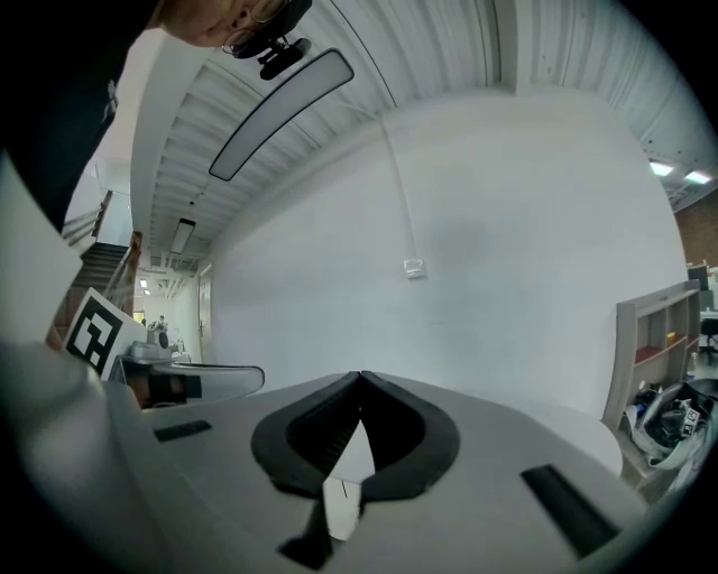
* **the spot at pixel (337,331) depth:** 102.1 cm.
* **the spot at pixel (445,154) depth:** 76.4 cm.
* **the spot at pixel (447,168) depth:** 76.2 cm.
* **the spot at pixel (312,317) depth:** 113.0 cm.
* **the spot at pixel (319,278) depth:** 112.1 cm.
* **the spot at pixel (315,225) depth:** 117.8 cm.
